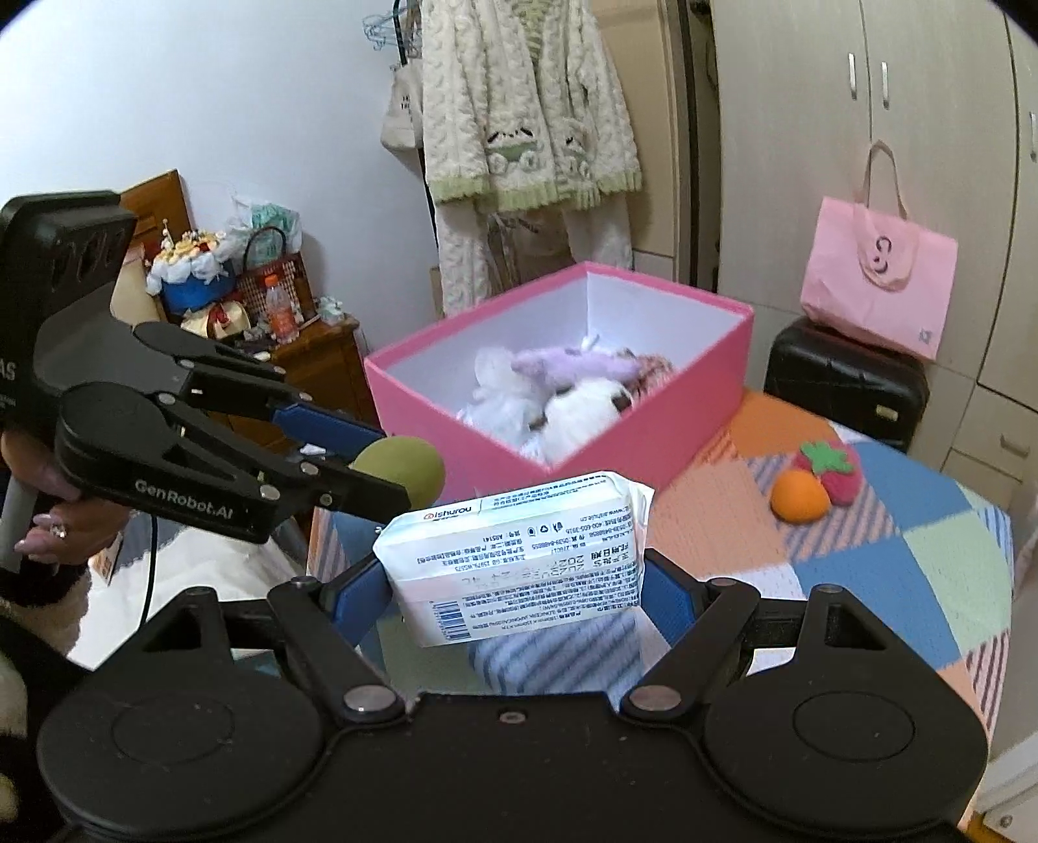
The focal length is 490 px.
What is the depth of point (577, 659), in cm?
27.7
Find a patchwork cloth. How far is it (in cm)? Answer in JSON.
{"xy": [877, 551], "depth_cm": 29.6}
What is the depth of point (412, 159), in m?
1.404
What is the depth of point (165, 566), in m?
0.647
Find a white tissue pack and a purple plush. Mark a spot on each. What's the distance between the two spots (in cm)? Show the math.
White tissue pack: at (549, 554), depth ≈ 13.0 cm
Purple plush: at (556, 370), depth ≈ 39.1 cm
Gap across the image ≈ 9.7 cm
Depth gap = 39.1 − 13.0 = 26.1 cm
Total distance = √(gap across the image² + depth gap²) = √(9.7² + 26.1²) = 27.8 cm
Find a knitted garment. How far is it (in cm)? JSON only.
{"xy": [527, 121], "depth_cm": 88.9}
